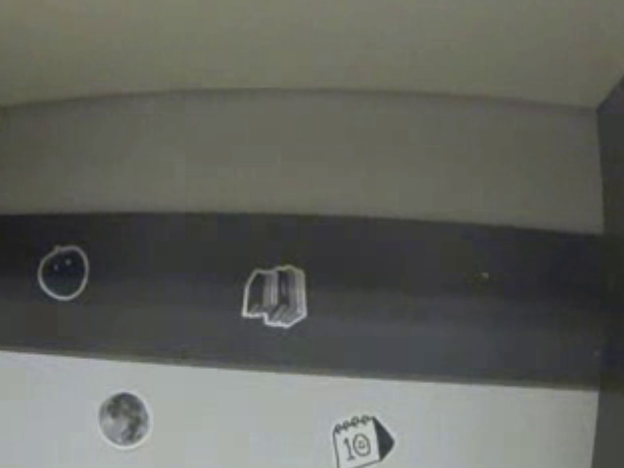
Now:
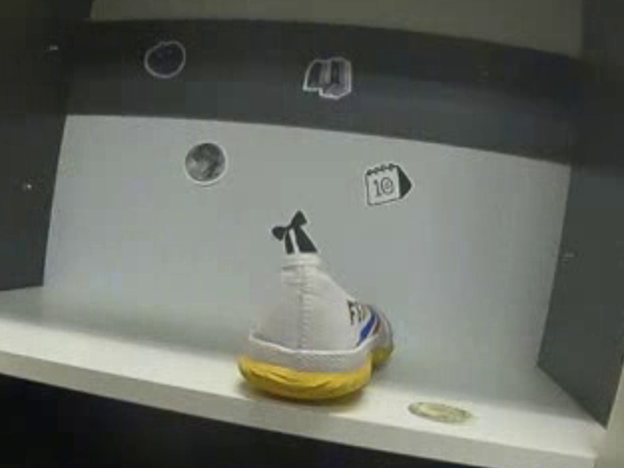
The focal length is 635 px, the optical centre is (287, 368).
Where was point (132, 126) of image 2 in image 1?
[32, 366]
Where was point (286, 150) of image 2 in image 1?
[226, 400]
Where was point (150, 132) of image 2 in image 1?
[54, 375]
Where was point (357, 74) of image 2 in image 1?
[312, 290]
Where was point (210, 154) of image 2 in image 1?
[129, 408]
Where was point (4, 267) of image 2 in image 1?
out of view
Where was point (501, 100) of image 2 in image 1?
[507, 311]
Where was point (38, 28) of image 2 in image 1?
out of view
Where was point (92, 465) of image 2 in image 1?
out of view
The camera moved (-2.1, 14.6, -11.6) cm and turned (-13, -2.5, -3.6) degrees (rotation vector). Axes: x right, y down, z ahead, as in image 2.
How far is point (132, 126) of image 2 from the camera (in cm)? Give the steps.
Same point in image 1: (32, 366)
Lens distortion: too large to triangulate
Depth ~ 55.0 cm
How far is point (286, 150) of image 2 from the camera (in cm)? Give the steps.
Same point in image 1: (226, 400)
Lens distortion: too large to triangulate
Depth ~ 53.3 cm
